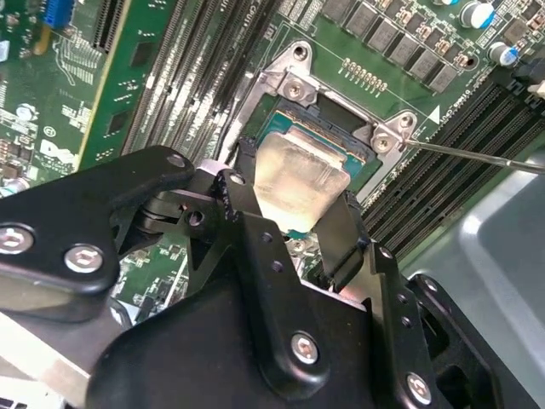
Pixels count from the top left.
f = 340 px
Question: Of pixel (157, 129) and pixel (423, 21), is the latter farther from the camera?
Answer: No.

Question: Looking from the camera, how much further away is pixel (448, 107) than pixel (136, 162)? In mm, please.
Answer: The depth of pixel (448, 107) exceeds that of pixel (136, 162) by 51 mm.

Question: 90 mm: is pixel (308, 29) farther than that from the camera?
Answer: Yes.

